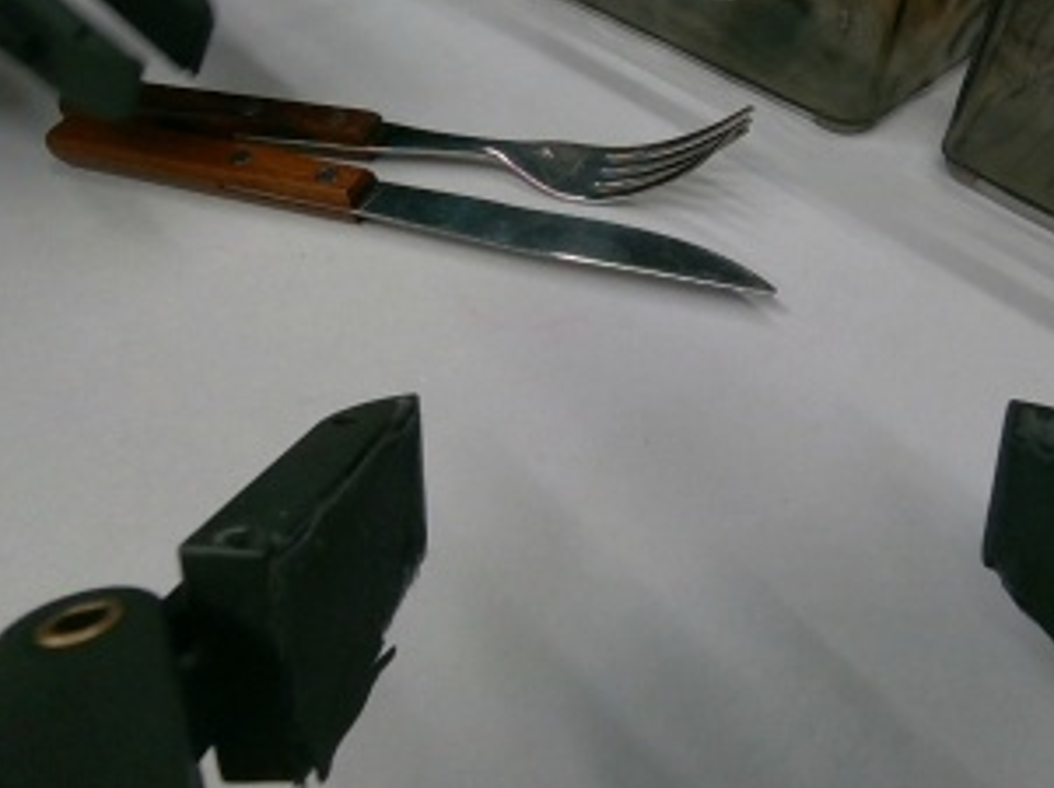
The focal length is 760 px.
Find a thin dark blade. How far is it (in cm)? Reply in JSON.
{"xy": [523, 232], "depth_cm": 18.8}
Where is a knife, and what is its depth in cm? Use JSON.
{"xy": [257, 173], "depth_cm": 19.5}
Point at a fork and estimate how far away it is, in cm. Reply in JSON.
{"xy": [583, 173], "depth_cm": 20.5}
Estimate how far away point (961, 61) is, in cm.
23.3
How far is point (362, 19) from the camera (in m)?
0.269
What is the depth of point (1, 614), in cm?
13.3
